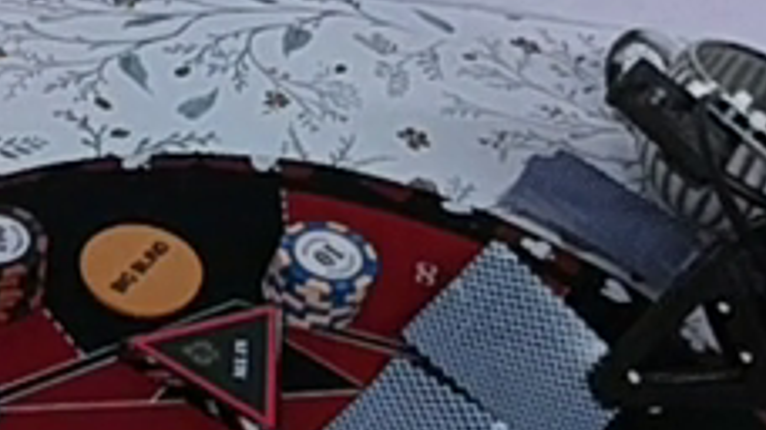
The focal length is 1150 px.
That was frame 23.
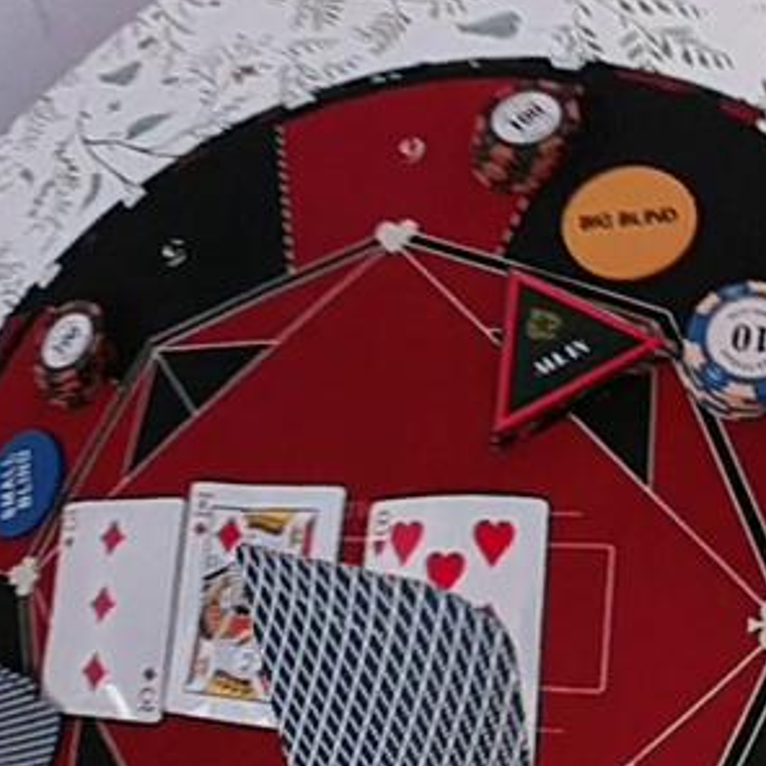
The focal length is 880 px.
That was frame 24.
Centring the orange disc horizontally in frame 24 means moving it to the left.
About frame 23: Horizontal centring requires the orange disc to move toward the right.
